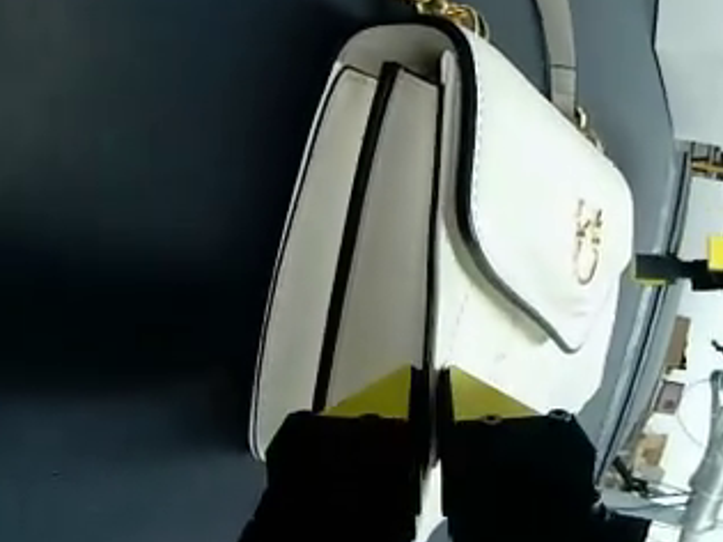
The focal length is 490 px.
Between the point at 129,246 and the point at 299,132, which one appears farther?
the point at 299,132

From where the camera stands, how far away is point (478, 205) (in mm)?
115

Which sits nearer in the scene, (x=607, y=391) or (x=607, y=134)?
(x=607, y=134)

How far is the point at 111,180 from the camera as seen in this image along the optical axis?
0.324 ft

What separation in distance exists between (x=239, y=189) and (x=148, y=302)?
0.038 m

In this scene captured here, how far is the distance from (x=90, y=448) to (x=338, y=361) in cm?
7.3

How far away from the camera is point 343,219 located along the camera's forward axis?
13.9cm

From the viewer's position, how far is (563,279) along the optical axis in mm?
159

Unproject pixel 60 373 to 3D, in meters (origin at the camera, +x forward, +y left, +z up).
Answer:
(0.099, 0.072, -0.027)

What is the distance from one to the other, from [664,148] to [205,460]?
77.5 centimetres

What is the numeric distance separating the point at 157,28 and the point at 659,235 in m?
0.908

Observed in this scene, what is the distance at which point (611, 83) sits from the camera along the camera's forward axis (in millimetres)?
359

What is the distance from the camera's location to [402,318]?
12.0cm

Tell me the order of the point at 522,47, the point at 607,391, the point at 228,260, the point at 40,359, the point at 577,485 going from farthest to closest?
the point at 607,391 > the point at 522,47 > the point at 228,260 > the point at 40,359 > the point at 577,485

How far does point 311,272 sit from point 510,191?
0.061 m

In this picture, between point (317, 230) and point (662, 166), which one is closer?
point (317, 230)

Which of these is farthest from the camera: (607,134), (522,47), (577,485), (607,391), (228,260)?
(607,391)

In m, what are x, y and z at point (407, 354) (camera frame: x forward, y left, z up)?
(0.120, -0.011, -0.021)

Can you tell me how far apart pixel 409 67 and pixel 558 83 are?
16.4 cm

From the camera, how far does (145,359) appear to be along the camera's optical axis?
11.7 cm

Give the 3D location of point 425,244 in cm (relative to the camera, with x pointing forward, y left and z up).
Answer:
(11.7, -1.5, 0.6)

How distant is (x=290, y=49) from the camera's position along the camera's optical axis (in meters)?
0.124

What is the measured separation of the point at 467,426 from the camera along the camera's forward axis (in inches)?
3.59
